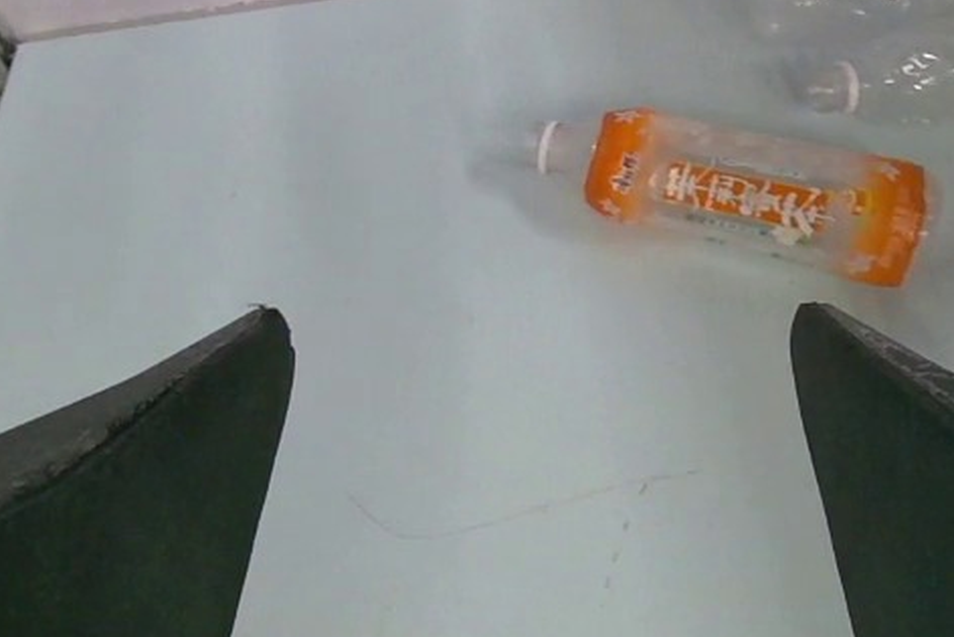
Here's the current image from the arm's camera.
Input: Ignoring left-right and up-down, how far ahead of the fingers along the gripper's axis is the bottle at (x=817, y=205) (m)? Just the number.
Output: 0.200
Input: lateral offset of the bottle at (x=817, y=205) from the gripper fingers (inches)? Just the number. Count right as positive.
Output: +5.4
